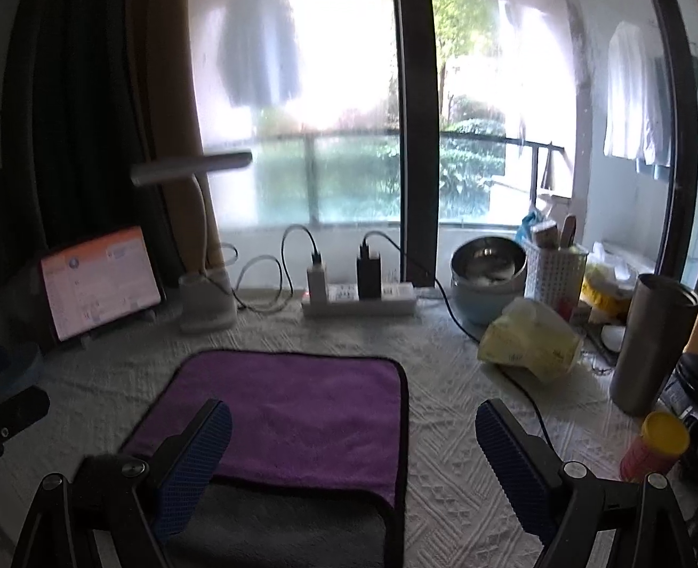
Q: Is the spot at <543, 181> more remote from the camera than the spot at <187, 492>? Return a boolean.
A: True
Q: Is the spot at <334, 246> more remote from the camera than the spot at <475, 547>? Return a boolean.
A: True
Q: Is the spot at <434, 234> more remote from the camera than the spot at <252, 499>? Return a boolean.
A: True
Q: Give me the depth of the spot at <427, 172>. Round it.
A: Roughly 62 centimetres
Q: Please compute the straight-line distance between the spot at <334, 246> and the spot at <427, 172>. Round it.
A: Roughly 26 centimetres
Q: Estimate the real-world distance between the spot at <434, 234> and the spot at <475, 547>. Round it.
A: Roughly 58 centimetres
Q: Can you estimate how far the spot at <543, 181> is from the spot at <187, 492>? Round it.
A: Roughly 83 centimetres
